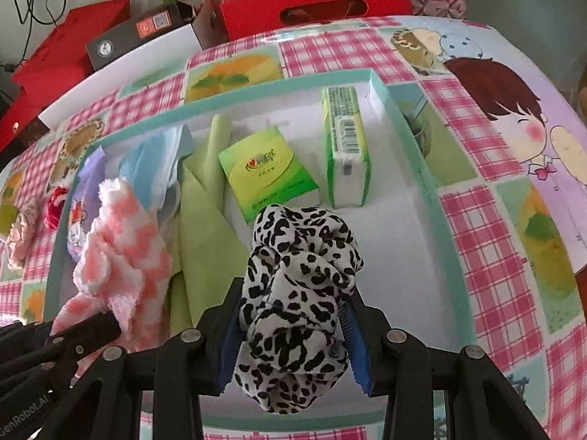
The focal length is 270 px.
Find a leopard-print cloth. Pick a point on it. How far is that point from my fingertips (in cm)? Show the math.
Where the fingertips would meet: at (291, 287), depth: about 12.9 cm
Leopard-print cloth: at (305, 261), depth: about 10.0 cm
Forward = object depth - fingertip depth = 10.0 - 12.9 = -2.9 cm
Right of the fingertips: about 0.5 cm
Down from the fingertips: about -1.8 cm
Straight-line distance = sqrt(forward^2 + right^2 + down^2) = sqrt((-2.9)^2 + 0.5^2 + (-1.8)^2) = 3.4 cm
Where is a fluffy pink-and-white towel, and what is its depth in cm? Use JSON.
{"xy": [124, 267], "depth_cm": 11.3}
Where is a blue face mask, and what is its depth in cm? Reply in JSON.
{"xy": [151, 164], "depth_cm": 18.8}
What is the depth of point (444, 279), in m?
0.13
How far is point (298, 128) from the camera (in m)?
0.21
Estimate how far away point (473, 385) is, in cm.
4.9
